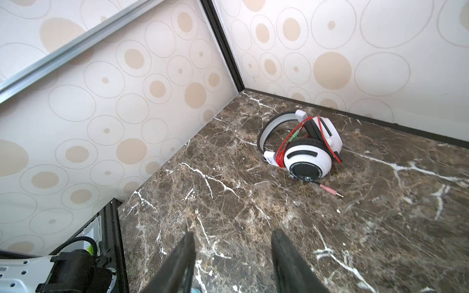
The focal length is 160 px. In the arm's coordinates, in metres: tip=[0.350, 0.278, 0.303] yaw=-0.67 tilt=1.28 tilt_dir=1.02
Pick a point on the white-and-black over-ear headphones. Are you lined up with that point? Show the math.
White-and-black over-ear headphones: pixel (306, 156)
Going straight down, the gripper lands: below the picture
Error right in the picture ≈ 0.085 m
Error up in the picture ≈ 0.191 m
Picture right, in the arm's axes = (cos(yaw), sin(yaw)) = (cos(-0.67), sin(-0.67)) = (0.784, -0.621)
Picture up, in the arm's axes = (-sin(yaw), cos(yaw)) = (0.621, 0.784)
Move = error right * picture right + error up * picture up = 0.085 * (0.784, -0.621) + 0.191 * (0.621, 0.784) = (0.185, 0.097) m
Goal = tip + move = (0.350, 0.278) + (0.185, 0.097) = (0.535, 0.375) m
Length of the move = sqrt(0.185^2 + 0.097^2) = 0.209 m
Lined up (within 0.02 m)? 0.209 >= 0.02, so no
